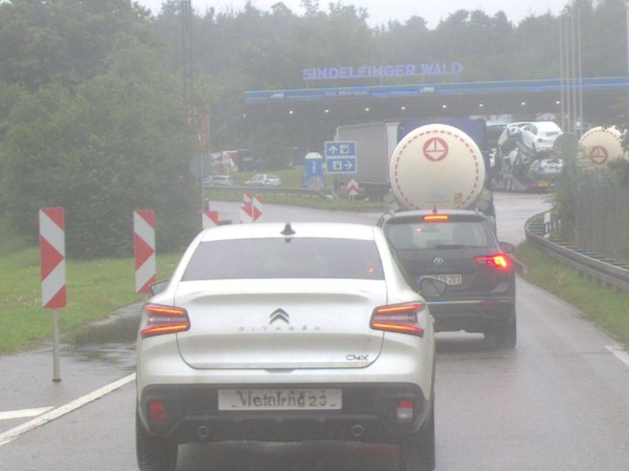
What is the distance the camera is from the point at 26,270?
25.0 m

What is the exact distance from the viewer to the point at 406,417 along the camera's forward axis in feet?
45.2

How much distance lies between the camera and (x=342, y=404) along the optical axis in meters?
13.7

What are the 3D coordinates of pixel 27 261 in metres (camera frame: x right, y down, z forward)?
(-2.86, 0.26, 25.08)

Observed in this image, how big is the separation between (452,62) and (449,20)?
2.99 feet

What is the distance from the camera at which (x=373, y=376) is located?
13.7 m

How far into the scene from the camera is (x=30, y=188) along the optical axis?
25.1 m

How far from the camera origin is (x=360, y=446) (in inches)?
542

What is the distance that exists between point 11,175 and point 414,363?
23.9 feet

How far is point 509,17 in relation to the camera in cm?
4575

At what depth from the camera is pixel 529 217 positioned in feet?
179

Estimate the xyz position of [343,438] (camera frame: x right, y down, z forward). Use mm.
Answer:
(155, 1103, 13719)

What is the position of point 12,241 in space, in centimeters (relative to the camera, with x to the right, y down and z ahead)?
(-245, 5, 2038)

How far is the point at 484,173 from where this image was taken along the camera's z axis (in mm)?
54347
